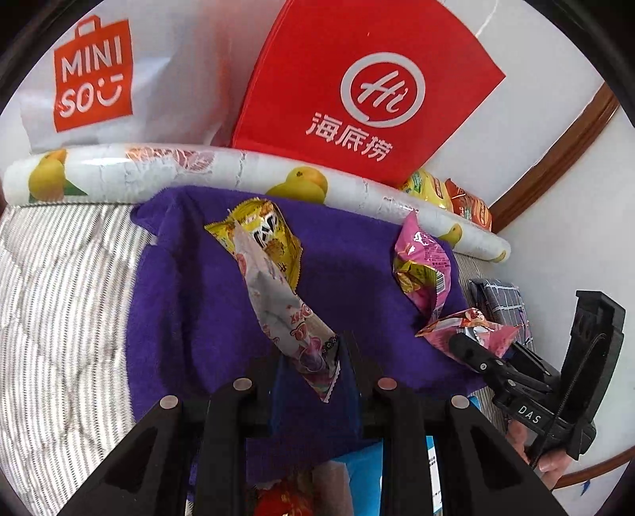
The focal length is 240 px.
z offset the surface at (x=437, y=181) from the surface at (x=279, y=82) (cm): 22.4
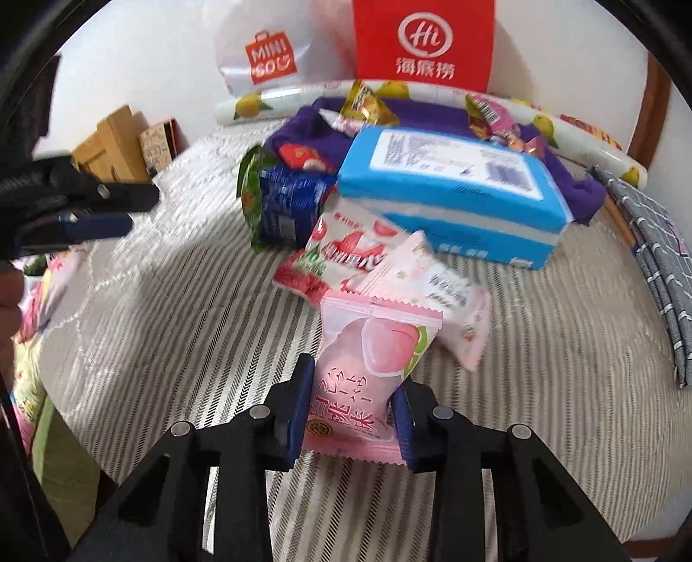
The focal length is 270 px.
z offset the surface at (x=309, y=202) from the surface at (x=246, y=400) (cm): 2.8
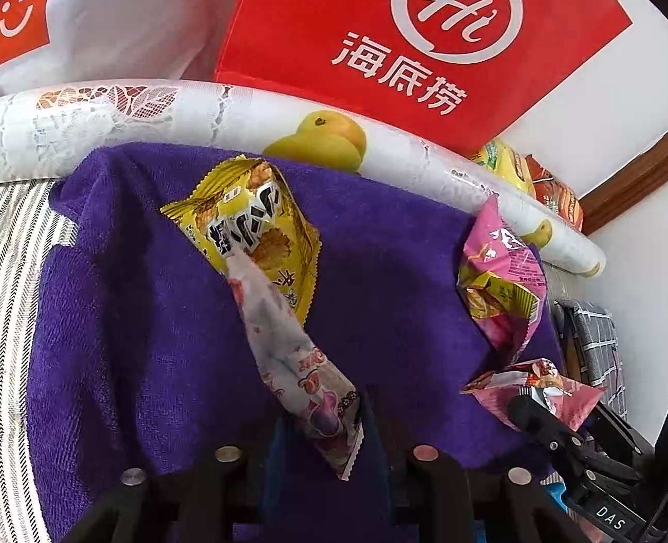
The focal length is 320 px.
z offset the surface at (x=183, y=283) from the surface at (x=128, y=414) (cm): 4.0
